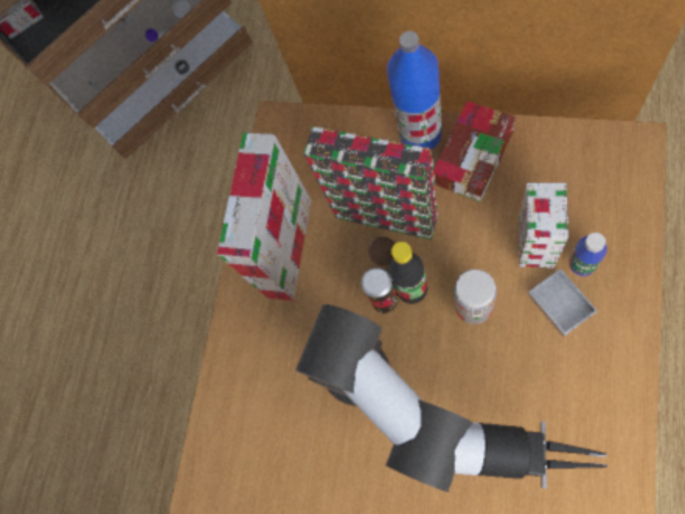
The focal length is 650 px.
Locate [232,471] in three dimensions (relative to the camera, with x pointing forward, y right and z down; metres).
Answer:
(1.191, -0.205, 0.398)

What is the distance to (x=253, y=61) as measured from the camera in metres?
2.284

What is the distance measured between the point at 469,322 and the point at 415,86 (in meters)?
0.432

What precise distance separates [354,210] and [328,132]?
22.1 cm

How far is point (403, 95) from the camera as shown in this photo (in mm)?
1131

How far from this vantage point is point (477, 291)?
1.078m

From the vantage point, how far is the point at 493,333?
3.890ft

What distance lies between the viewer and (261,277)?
44.18 inches

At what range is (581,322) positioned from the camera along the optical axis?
1.140 meters

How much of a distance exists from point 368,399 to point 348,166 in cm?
37.3

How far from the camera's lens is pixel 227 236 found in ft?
3.371

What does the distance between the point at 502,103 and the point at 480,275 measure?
2.291 ft

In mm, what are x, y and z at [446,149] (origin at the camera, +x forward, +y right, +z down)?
(1251, 201, -207)

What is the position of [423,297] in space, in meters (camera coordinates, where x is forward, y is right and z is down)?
(1.217, 0.153, 0.076)

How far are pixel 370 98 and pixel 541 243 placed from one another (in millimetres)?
781

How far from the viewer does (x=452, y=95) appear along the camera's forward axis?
5.329 feet

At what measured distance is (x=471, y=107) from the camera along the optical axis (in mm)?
1270
